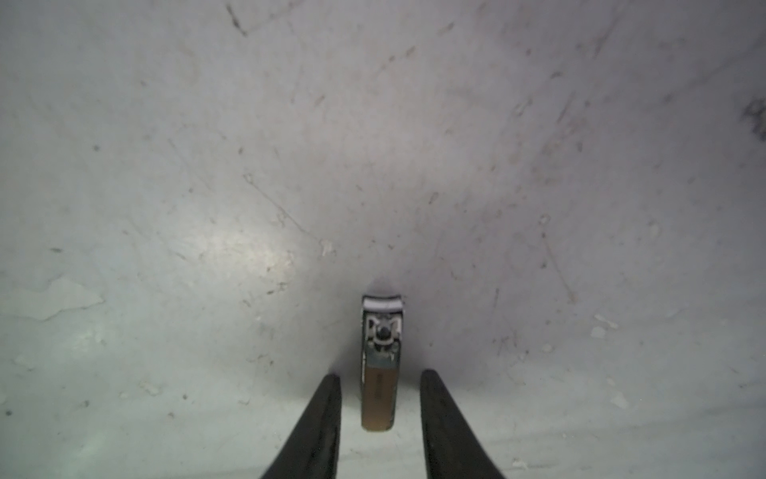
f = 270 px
<question>What is the current distance between the fingertips and the small clipper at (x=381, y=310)? (in cm)</question>
<answer>approx. 3.3 centimeters</answer>
